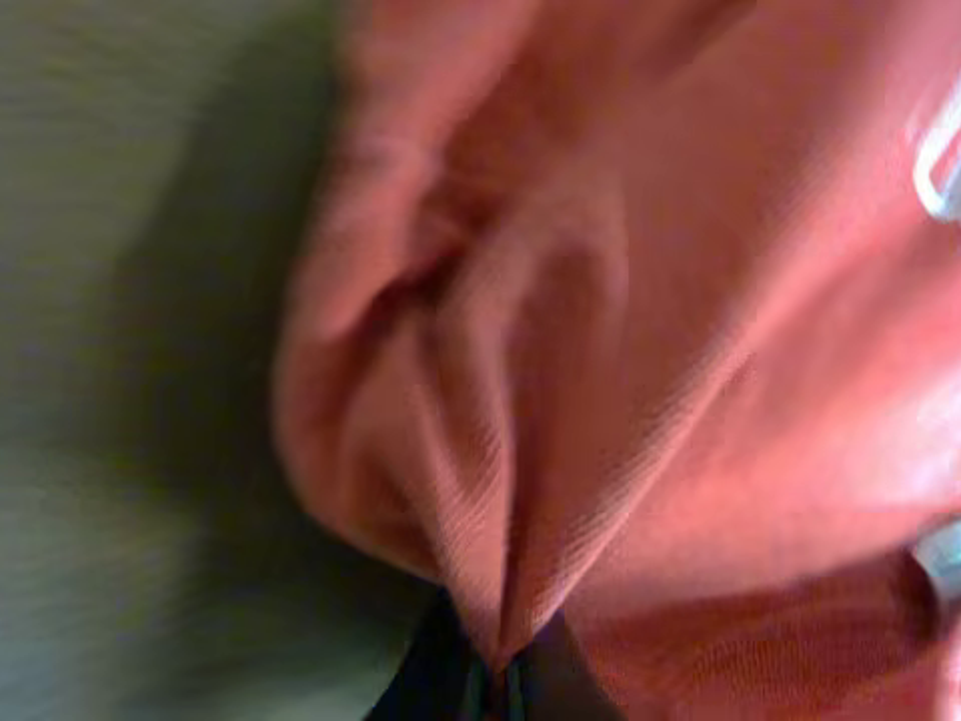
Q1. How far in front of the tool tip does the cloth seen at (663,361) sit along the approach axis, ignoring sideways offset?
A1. 1.0in.

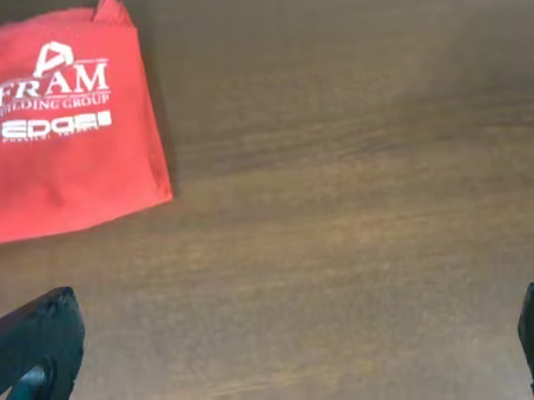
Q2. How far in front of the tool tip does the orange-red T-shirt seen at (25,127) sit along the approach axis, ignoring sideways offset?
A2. 10.4in.

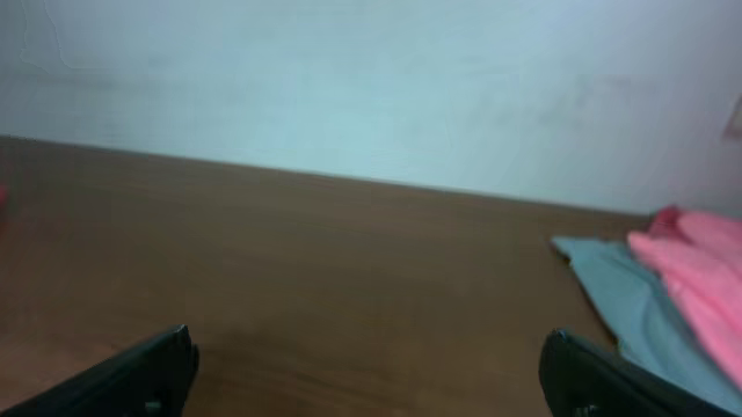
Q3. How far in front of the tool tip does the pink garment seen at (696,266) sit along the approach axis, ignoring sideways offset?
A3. 10.1in.

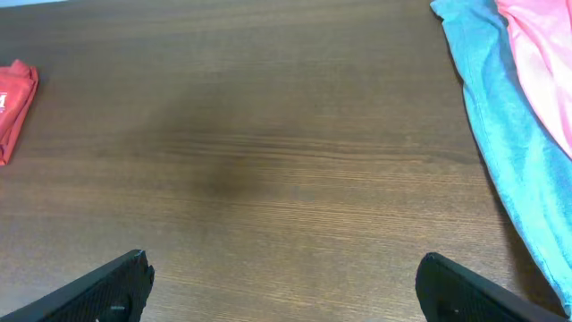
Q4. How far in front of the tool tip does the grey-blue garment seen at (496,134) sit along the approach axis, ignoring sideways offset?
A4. 10.4in.

